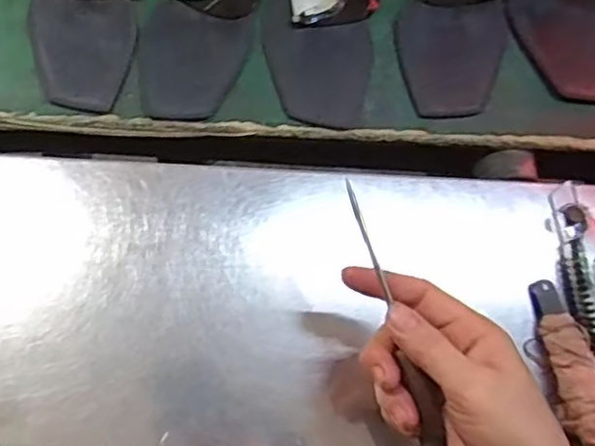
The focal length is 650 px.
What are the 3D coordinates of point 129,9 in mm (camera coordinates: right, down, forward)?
(-132, -169, 497)

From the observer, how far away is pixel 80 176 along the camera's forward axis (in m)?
0.448

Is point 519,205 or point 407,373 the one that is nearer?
point 407,373

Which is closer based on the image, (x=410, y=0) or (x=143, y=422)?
(x=143, y=422)

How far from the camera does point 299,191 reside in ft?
1.538

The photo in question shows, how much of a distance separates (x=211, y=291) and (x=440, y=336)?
0.147m

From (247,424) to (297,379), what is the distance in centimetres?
4.4

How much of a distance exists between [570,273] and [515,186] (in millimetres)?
69

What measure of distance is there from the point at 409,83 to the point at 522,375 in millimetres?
250

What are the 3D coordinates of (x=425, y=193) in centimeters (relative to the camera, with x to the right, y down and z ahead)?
(8.7, -2.1, 49.5)

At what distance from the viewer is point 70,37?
487 millimetres

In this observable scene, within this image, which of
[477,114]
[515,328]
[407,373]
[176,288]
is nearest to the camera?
[407,373]

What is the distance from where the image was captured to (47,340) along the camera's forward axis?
406 mm

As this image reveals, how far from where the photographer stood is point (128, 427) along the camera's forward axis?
40.7 centimetres

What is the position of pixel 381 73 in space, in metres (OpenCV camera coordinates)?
(0.061, -0.116, 0.533)

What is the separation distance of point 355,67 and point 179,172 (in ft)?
0.555

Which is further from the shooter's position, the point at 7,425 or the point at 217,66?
the point at 217,66

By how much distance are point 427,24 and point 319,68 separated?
0.307 feet

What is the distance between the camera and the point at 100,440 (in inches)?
15.78

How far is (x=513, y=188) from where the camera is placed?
1.660 ft

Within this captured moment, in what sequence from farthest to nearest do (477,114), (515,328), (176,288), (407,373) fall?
(477,114) > (515,328) > (176,288) > (407,373)

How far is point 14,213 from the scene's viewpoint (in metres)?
0.433

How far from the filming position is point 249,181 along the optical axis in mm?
466
